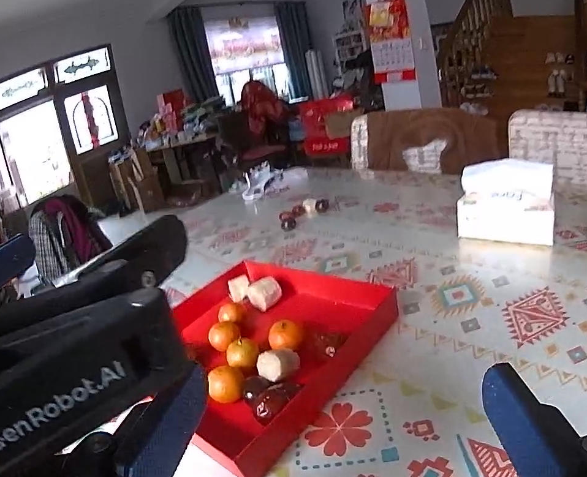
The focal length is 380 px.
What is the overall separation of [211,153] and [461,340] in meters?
3.912

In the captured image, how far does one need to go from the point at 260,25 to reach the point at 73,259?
252.71 inches

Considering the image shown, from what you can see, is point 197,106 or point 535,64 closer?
point 535,64

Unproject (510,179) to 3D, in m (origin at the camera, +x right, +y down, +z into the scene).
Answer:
(0.292, -0.086, 0.447)

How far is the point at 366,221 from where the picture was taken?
63.3cm

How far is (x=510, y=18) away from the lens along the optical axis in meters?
3.444

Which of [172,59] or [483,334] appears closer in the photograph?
[483,334]

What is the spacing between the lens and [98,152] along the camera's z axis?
185.10 inches

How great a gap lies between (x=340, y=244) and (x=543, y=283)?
1.000 ft

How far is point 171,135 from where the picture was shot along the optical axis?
4.164 m

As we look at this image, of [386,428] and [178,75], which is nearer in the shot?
[386,428]

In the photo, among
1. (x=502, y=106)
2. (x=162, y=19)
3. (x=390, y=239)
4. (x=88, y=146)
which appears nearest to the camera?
(x=390, y=239)

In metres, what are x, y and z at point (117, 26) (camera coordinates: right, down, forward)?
(-2.720, -3.168, 4.546)

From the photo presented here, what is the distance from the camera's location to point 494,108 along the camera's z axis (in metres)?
3.162

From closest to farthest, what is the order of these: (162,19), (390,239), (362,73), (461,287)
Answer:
(461,287)
(390,239)
(362,73)
(162,19)

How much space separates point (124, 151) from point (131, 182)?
0.687m

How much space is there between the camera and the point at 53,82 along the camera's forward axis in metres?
4.103

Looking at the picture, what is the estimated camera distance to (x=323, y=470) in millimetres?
230

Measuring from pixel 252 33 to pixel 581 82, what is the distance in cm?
565.3

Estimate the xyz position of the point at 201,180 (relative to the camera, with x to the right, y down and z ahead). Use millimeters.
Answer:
(-1056, -662, 4166)

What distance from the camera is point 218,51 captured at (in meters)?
5.756

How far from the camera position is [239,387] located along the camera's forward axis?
30.5 centimetres

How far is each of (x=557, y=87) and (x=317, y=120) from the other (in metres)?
2.197
